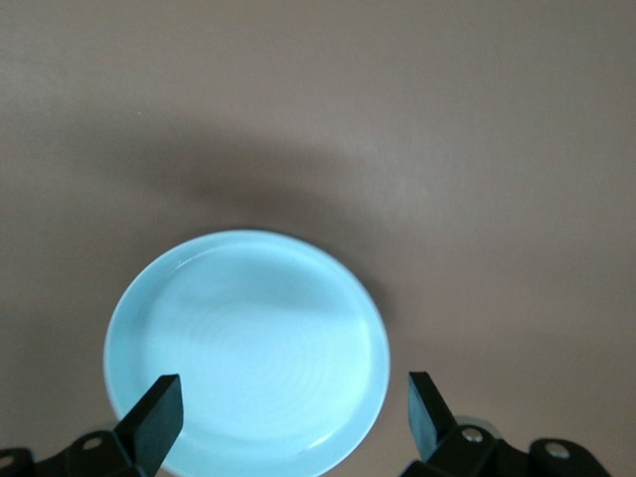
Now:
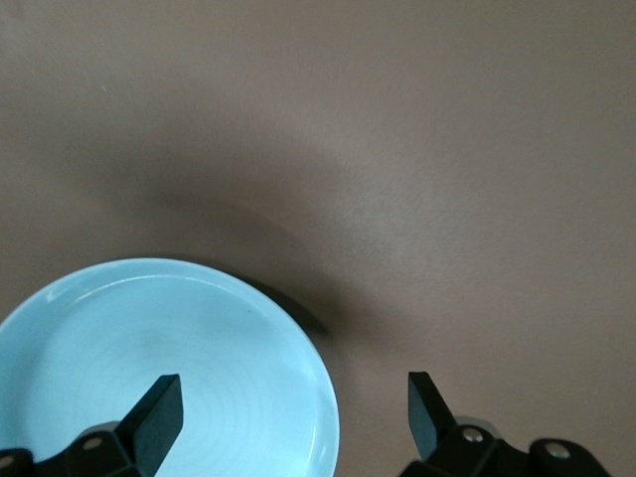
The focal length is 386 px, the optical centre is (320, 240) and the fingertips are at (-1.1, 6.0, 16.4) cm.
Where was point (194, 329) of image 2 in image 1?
[257, 293]
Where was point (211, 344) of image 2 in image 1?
[272, 304]
